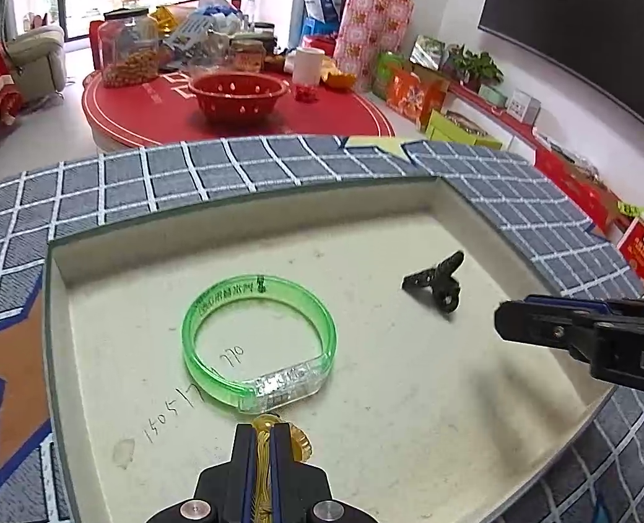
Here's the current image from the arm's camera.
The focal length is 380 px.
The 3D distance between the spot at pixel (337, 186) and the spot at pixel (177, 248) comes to 4 in.
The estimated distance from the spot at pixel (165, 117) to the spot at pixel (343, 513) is 30 in.
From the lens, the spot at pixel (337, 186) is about 10 in away.
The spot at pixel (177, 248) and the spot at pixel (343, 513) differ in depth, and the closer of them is the spot at pixel (343, 513).
